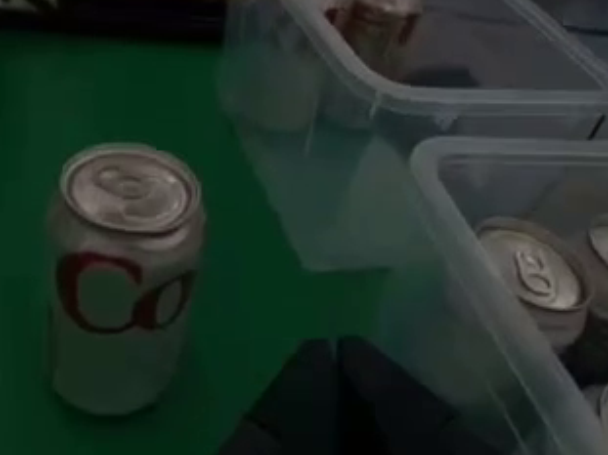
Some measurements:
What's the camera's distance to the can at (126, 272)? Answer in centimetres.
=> 23.9 centimetres.
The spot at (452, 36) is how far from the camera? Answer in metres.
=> 0.498 metres.
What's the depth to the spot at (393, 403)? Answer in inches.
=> 3.1 inches.
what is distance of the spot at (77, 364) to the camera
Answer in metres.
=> 0.274 metres.
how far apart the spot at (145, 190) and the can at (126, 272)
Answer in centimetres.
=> 3.4 centimetres.
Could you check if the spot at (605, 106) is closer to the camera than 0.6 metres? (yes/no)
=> Yes.
